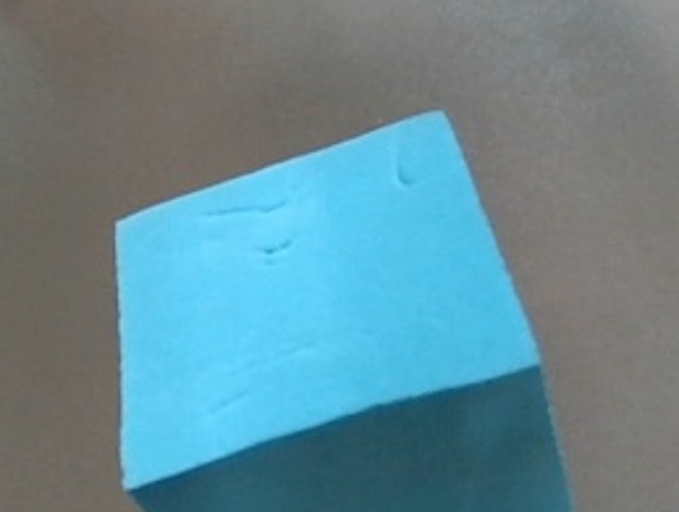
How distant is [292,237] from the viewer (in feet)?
0.563

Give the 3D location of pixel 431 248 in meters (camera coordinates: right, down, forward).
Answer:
(0.015, -0.001, 0.162)

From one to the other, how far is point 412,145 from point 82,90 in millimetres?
178

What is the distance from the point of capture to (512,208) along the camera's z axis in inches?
9.57

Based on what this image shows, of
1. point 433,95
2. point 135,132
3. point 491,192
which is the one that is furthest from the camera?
point 135,132

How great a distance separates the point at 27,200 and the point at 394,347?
178 millimetres

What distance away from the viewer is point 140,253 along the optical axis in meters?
0.179

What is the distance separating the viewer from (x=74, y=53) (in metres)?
0.342

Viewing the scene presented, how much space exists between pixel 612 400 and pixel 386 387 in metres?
0.074

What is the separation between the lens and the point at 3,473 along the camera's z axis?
23.2 cm

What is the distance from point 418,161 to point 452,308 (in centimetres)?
3.3

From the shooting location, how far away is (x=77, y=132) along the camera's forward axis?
31.2 centimetres

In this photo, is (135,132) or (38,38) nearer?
(135,132)

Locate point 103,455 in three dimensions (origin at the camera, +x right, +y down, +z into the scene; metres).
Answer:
(-0.053, 0.045, 0.228)

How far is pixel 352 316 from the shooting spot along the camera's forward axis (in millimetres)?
157

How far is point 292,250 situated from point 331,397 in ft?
0.103

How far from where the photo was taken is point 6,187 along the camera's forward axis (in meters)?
0.304

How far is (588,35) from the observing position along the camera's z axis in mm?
277

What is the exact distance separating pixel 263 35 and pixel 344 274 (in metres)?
0.172

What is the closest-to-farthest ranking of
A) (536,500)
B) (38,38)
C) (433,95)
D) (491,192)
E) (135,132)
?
1. (536,500)
2. (491,192)
3. (433,95)
4. (135,132)
5. (38,38)

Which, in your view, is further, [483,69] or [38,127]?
[38,127]

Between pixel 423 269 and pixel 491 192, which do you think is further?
pixel 491 192

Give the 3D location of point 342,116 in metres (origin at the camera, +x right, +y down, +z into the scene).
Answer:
(0.001, -0.038, 0.283)
